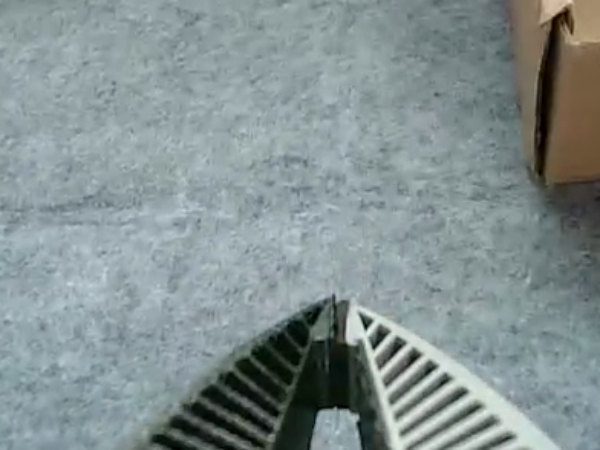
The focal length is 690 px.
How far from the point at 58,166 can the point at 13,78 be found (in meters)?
0.05

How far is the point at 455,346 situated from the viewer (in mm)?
175

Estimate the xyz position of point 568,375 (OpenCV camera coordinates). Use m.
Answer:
(0.066, 0.037, 0.164)

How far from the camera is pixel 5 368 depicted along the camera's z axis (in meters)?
0.20

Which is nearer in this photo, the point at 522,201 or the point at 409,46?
the point at 522,201

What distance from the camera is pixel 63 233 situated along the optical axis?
0.22 m

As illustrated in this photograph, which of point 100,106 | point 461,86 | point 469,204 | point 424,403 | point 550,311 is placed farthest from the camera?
point 100,106

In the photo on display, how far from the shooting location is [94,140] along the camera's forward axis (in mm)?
241

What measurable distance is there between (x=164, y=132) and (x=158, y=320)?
0.221ft

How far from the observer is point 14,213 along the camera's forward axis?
0.23 metres

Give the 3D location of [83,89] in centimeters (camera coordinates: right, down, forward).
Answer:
(-7.6, -4.8, 25.4)

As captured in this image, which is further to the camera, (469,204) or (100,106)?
(100,106)

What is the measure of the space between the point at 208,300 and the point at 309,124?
65 mm

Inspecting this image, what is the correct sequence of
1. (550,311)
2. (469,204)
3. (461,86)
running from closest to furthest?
(550,311), (469,204), (461,86)

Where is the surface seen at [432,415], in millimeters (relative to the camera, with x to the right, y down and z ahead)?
(18, 26, 95)

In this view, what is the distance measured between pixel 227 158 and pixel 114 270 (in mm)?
48

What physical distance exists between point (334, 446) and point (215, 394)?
78 millimetres

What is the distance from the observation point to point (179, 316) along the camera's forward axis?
0.20 m

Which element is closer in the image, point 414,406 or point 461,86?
point 414,406

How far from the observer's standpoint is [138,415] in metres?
0.19

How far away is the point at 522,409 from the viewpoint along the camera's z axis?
0.537ft

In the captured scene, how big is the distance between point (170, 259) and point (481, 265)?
91mm

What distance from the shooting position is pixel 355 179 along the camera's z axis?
0.682ft
